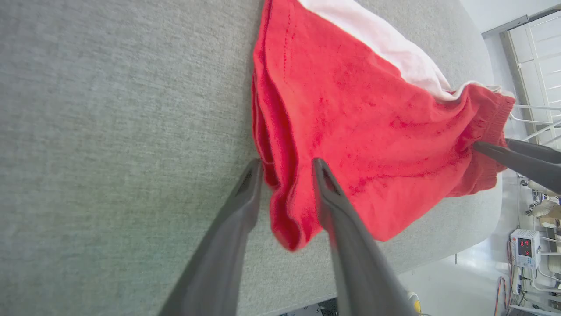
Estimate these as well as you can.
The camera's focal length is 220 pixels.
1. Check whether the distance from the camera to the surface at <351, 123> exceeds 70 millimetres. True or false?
True
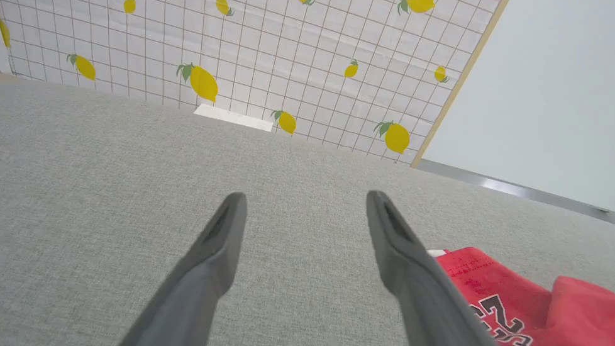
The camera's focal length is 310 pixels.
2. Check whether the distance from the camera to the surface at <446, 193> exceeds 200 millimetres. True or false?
True
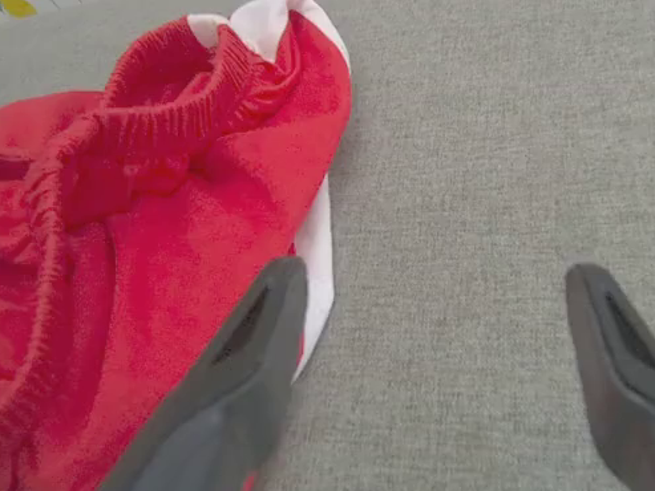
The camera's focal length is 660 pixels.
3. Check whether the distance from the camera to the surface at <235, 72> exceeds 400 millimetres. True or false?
False
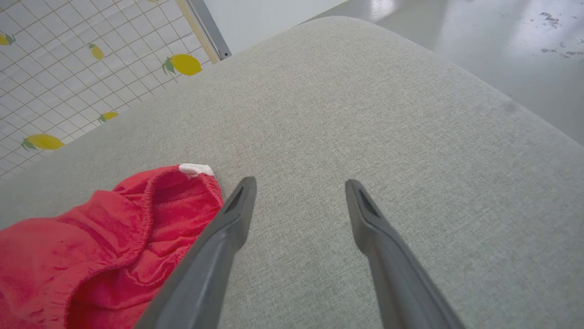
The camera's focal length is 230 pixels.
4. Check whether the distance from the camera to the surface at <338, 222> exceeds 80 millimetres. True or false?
True
